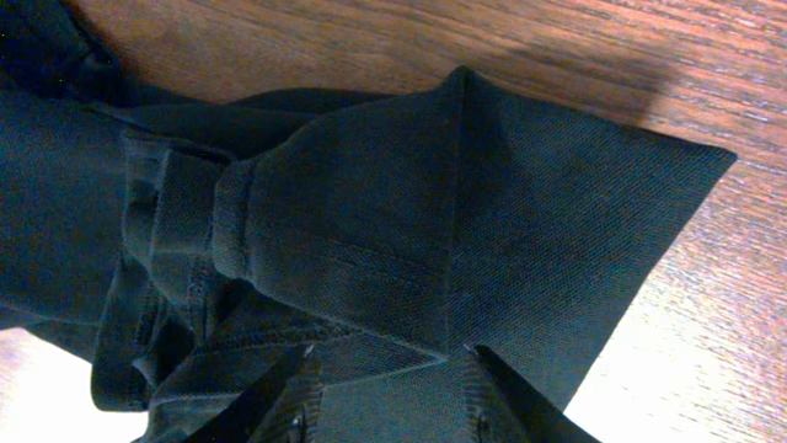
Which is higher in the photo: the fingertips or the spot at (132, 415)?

In the photo, the fingertips appear higher than the spot at (132, 415).

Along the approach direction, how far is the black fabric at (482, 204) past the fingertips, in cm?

3.4 cm from the fingertips.

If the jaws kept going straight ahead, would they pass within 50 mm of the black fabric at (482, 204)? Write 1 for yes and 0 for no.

1

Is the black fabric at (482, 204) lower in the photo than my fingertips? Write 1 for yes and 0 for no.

0.

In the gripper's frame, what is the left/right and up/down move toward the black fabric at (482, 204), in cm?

The gripper should go 2.6 cm right and 2.8 cm up.

